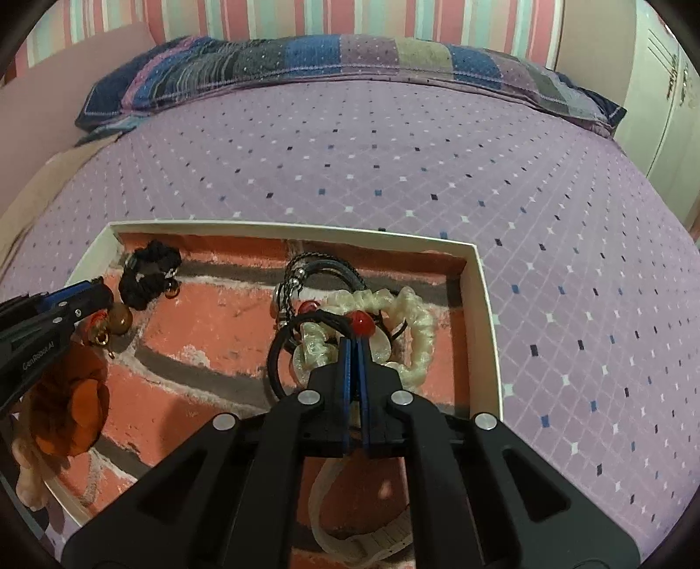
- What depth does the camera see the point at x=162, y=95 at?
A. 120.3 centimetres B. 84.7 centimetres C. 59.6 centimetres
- C
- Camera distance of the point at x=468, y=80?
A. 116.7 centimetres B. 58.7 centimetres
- B
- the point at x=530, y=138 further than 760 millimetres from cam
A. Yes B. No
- B
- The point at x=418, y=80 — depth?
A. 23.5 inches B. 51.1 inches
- A
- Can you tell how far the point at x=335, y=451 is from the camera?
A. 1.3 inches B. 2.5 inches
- B
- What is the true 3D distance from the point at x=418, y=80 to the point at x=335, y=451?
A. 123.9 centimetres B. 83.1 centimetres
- B
